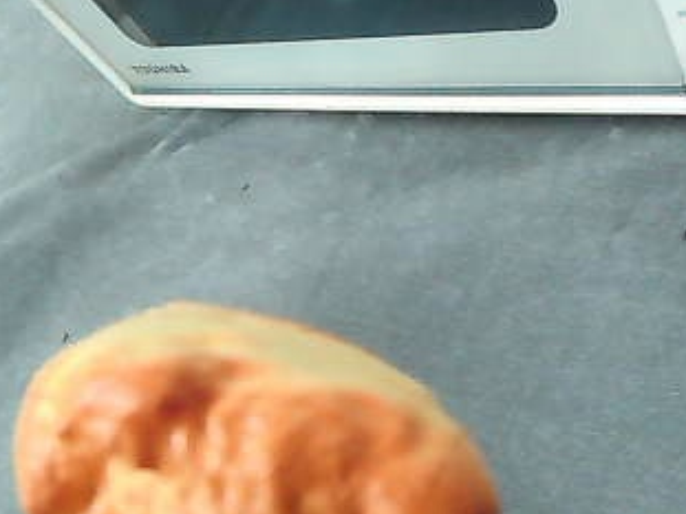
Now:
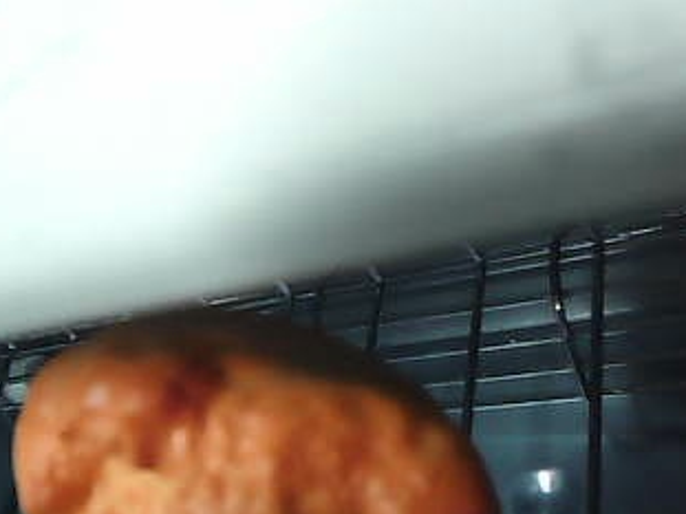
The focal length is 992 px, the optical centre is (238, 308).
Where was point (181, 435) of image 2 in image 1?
moved
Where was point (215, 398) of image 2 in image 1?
moved
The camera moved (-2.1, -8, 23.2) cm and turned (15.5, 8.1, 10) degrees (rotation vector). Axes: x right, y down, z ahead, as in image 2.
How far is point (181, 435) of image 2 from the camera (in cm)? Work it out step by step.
Same point in image 1: it moved, so can't triangulate
Estimated depth ≈ 8.3 cm
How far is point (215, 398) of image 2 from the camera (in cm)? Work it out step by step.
Same point in image 1: it moved, so can't triangulate
Estimated depth ≈ 8.4 cm
